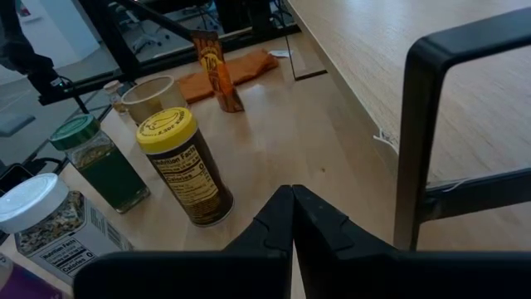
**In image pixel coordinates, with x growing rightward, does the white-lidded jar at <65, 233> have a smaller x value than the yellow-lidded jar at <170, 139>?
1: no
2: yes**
2

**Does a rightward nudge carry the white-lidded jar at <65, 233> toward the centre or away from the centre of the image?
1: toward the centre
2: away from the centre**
1

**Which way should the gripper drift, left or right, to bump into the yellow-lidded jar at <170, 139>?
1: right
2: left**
2

